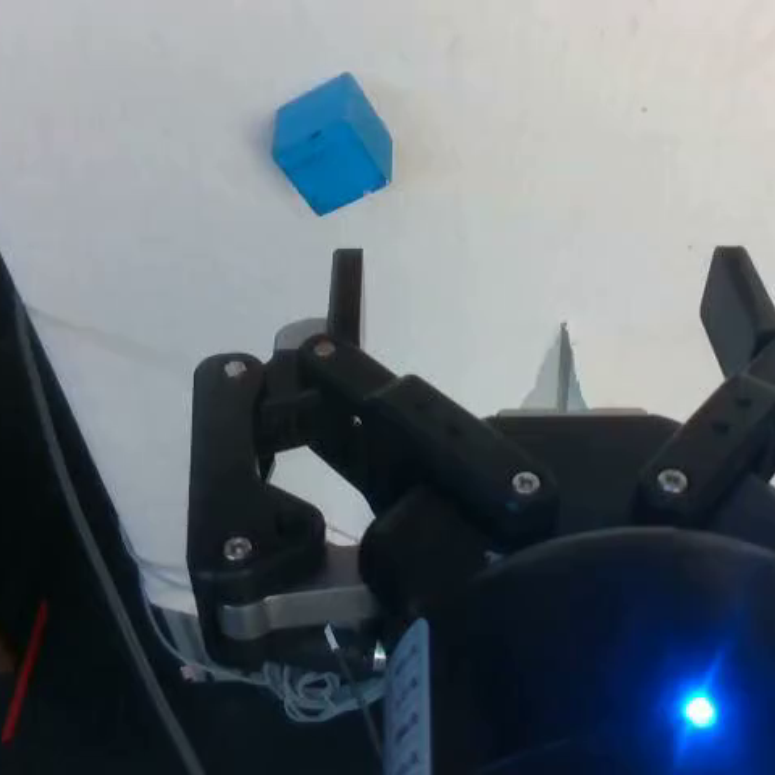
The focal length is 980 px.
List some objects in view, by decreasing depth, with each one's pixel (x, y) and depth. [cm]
- red stick: [8, 730]; 110.4 cm
- blue cube: [330, 142]; 53.5 cm

